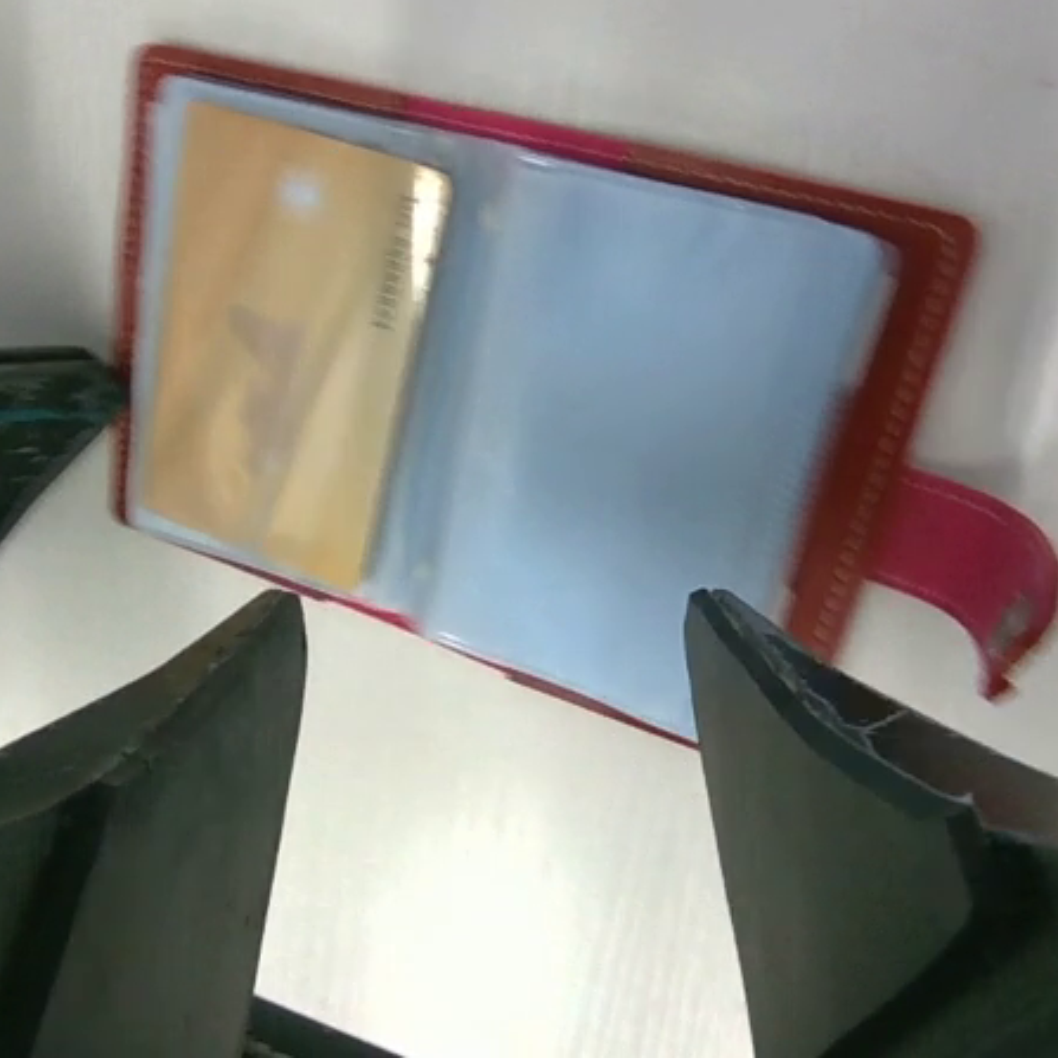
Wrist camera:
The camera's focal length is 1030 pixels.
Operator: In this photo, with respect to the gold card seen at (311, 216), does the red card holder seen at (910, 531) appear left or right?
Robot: Right.
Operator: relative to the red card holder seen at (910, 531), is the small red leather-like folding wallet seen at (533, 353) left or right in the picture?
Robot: Left.
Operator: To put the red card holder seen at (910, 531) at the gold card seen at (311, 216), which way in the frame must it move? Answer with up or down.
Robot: Up.
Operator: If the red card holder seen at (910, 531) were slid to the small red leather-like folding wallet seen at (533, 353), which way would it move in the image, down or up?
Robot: Up.
